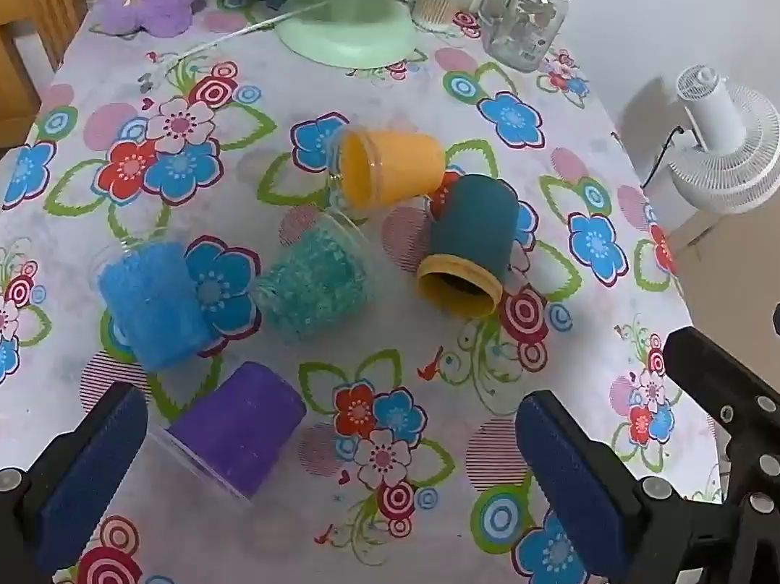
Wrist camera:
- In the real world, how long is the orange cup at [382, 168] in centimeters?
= 8.9
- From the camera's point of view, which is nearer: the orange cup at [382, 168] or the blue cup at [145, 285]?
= blue cup
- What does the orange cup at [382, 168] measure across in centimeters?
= 6.0
